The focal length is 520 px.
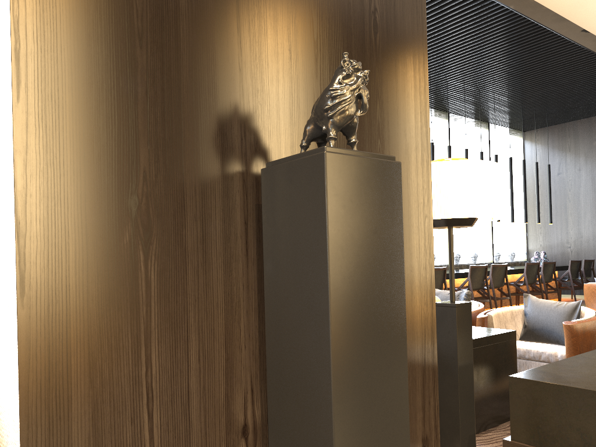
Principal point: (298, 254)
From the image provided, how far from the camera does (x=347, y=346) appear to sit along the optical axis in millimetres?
1090

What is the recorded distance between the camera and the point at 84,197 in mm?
1049

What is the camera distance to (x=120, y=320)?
109 cm

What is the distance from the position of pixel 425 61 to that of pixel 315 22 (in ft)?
1.61

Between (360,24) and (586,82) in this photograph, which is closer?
(360,24)

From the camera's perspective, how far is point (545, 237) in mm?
12189

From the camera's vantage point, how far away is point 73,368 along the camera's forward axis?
1027mm

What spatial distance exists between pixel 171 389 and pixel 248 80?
77cm

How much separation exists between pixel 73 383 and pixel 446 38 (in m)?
7.30

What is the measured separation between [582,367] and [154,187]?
180 centimetres

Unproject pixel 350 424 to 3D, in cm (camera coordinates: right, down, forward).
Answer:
(11, 36, 109)

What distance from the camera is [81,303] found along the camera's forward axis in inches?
40.9

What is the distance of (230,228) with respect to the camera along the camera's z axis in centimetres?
126

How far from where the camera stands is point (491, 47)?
736 centimetres

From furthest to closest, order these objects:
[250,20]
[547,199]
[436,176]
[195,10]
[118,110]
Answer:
[547,199] > [436,176] > [250,20] > [195,10] > [118,110]

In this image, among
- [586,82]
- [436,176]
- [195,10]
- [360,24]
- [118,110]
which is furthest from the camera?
[586,82]

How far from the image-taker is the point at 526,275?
8635 mm

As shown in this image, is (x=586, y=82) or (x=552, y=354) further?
(x=586, y=82)

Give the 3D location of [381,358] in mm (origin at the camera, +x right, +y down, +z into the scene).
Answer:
(187, 235, 1154)

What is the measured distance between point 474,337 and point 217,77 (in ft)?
7.18

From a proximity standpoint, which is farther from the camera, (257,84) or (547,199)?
(547,199)

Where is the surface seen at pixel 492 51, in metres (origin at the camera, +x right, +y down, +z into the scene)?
(2.85, -2.97, 7.55)

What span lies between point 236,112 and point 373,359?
681 mm
